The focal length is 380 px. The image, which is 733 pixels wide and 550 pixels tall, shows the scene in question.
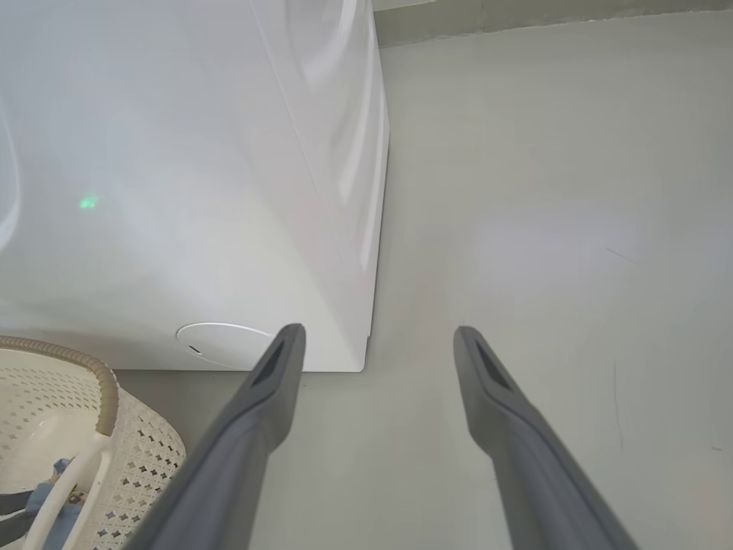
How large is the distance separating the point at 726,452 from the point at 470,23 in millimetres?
791

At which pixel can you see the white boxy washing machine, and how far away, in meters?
[184,192], 0.176 meters

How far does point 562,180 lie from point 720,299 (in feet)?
0.715

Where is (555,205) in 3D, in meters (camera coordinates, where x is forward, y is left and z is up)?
(0.462, -0.237, 0.087)

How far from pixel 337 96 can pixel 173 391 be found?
13.68 inches

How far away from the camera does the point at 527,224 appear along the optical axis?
453 mm

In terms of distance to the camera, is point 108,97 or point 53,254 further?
point 53,254

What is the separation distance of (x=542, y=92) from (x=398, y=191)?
0.324 metres

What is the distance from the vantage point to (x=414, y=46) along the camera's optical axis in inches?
30.32

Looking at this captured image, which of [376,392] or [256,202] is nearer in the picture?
[256,202]

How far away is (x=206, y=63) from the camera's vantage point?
128 mm

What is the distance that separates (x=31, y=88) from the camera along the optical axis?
0.451 feet

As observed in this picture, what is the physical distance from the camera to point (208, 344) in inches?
12.32

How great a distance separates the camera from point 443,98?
64.2 centimetres

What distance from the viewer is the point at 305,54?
0.205 m

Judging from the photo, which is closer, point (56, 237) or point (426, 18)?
point (56, 237)

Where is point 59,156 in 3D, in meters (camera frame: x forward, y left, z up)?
(0.164, 0.139, 0.054)

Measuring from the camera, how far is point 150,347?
329 millimetres
